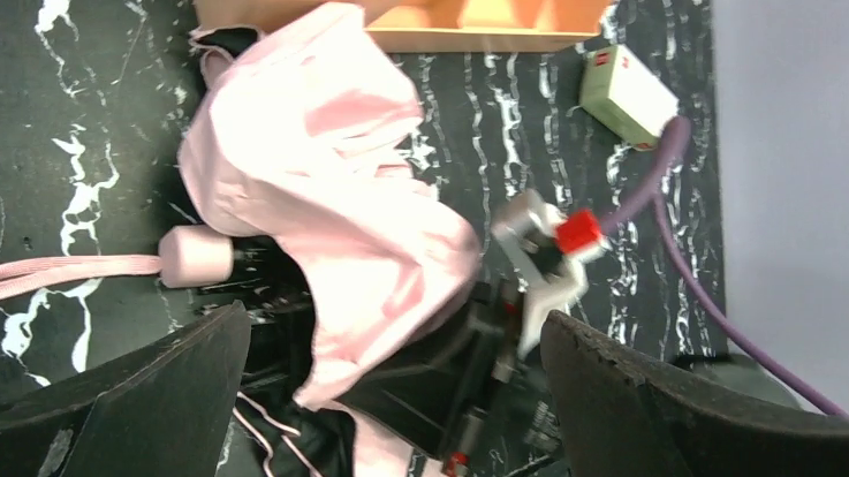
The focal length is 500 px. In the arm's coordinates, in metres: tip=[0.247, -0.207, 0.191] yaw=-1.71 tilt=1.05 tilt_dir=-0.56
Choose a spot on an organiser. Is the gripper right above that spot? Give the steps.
Organiser: at (437, 12)
Where the gripper would land: (245, 294)
Gap right in the image ≈ 0.139 m
Gap up in the image ≈ 0.197 m
Image right, in the arm's axes = (cos(yaw), sin(yaw)) = (cos(-1.71), sin(-1.71)) = (-0.139, -0.990)
Image up, in the arm's axes = (-sin(yaw), cos(yaw)) = (0.990, -0.139)
Move = gap right × image right + gap up × image up = 0.139 × (-0.139, -0.990) + 0.197 × (0.990, -0.139) = (0.176, -0.165) m
Target = tip + move = (0.247, -0.207) + (0.176, -0.165) = (0.423, -0.372) m
Length of the move = √(0.176² + (-0.165)²) = 0.241 m
Lined up (within 0.02 m)? 0.241 ≥ 0.02, so no
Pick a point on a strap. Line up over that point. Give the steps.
Strap: at (19, 277)
Where the gripper would land: (245, 294)
Gap right in the image ≈ -0.095 m
Gap up in the image ≈ 0.009 m
Image right, in the arm's axes = (cos(yaw), sin(yaw)) = (cos(-1.71), sin(-1.71)) = (-0.139, -0.990)
Image up, in the arm's axes = (-sin(yaw), cos(yaw)) = (0.990, -0.139)
Move = gap right × image right + gap up × image up = -0.095 × (-0.139, -0.990) + 0.009 × (0.990, -0.139) = (0.022, 0.093) m
Target = tip + move = (0.247, -0.207) + (0.022, 0.093) = (0.269, -0.114) m
Length of the move = √(0.022² + 0.093²) = 0.096 m
Already lined up (within 0.02 m)? 0.096 ≥ 0.02, so no
